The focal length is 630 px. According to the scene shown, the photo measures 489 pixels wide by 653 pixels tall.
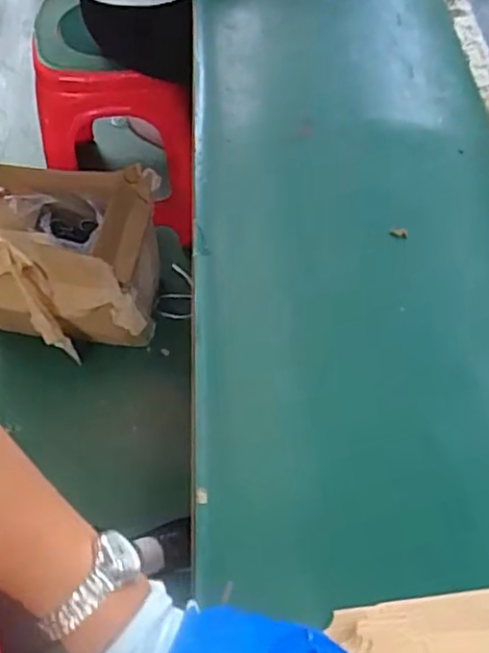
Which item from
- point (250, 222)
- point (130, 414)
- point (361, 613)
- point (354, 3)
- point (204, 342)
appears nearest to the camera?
point (361, 613)

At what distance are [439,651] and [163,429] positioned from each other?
0.932 meters

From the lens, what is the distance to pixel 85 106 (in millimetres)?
1244

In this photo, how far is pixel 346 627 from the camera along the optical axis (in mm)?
443

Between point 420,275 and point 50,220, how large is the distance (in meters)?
0.993

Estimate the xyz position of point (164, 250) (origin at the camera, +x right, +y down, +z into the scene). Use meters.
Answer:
(-0.187, -0.178, 1.475)

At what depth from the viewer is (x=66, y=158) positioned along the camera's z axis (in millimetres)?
1447

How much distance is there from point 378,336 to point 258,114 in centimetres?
31.8

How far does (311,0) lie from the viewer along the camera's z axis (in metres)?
0.861

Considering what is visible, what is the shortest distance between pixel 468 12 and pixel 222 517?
30.28 inches

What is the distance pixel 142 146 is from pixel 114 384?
0.765 meters

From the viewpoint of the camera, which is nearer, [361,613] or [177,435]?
[361,613]

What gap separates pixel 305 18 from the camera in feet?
2.740

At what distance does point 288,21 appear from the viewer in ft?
2.713

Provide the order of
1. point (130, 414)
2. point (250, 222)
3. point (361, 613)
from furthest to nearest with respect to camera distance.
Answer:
point (130, 414)
point (250, 222)
point (361, 613)

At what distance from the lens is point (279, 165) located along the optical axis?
2.237ft

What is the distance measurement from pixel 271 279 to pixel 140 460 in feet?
2.590

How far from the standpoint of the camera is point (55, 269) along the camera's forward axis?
4.030 ft

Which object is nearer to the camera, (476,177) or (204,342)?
(204,342)

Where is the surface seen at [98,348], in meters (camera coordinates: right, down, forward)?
(-0.336, 0.050, 1.459)

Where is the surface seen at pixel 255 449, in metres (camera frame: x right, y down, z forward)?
(0.009, 0.107, 0.550)

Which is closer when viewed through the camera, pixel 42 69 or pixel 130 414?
pixel 42 69

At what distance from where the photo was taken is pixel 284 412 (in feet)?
1.821
